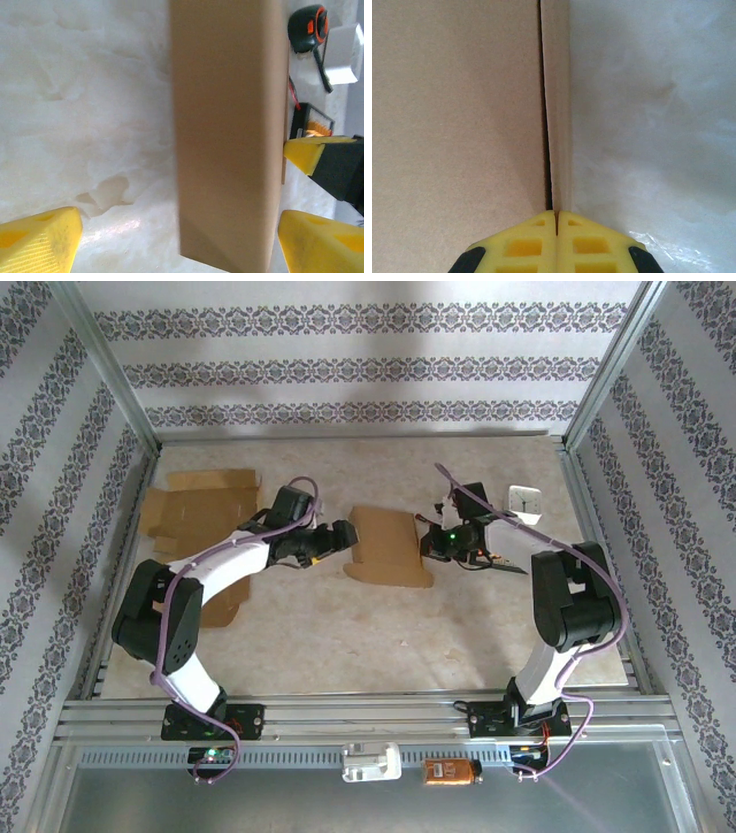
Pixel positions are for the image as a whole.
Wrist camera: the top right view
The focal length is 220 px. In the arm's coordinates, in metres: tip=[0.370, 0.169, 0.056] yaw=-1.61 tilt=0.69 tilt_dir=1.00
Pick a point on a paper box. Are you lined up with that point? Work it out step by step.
Paper box: pixel (457, 102)
Going straight down, the gripper lands at: (600, 191)
Gap right in the picture ≈ -0.069 m
Gap up in the picture ≈ 0.051 m
Picture right, in the arm's axes = (cos(yaw), sin(yaw)) = (cos(-1.61), sin(-1.61)) = (-0.039, -0.999)
Picture up, in the arm's axes = (-sin(yaw), cos(yaw)) = (0.999, -0.039)
Move = gap right × picture right + gap up × picture up = -0.069 × (-0.039, -0.999) + 0.051 × (0.999, -0.039) = (0.054, 0.067) m
New position = tip + move = (0.370, 0.169) + (0.054, 0.067) = (0.424, 0.236) m
Length of the move = √(0.054² + 0.067²) = 0.086 m
Lined up (within 0.02 m)? 0.086 ≥ 0.02, so no
